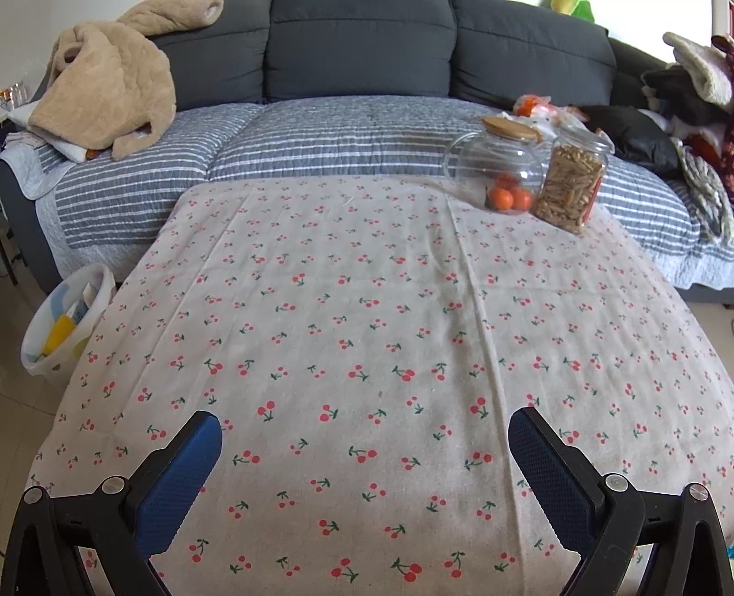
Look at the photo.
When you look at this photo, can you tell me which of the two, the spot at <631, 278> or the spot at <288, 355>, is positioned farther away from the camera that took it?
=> the spot at <631, 278>
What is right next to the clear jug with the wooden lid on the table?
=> A clear jar filled with brown pieces
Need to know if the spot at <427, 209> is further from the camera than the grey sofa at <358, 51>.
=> no
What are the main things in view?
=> Sofa, covered table, two clear containers, waste bin, clothes, gripper fingers
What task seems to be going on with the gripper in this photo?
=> None clear yet; the gripper is open and empty
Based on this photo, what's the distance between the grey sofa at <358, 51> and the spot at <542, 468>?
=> 42.3 inches
